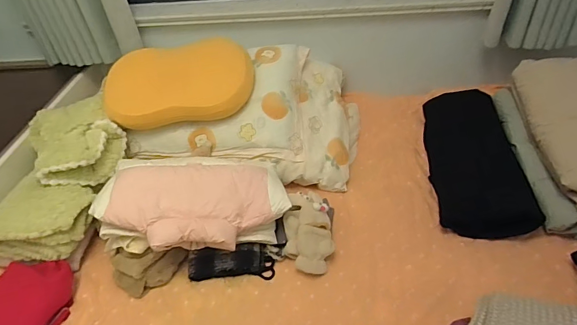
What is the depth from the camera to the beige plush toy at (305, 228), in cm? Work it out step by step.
Opposite edges: (309, 191), (309, 274)
Physical size across the view ≈ 24.4 cm
Size in the image = 274 - 191 = 83 px
Focal length ≈ 380 px
Depth = focal length · physical size / size in the image = 380 · 24.4 / 83 = 111.7 cm
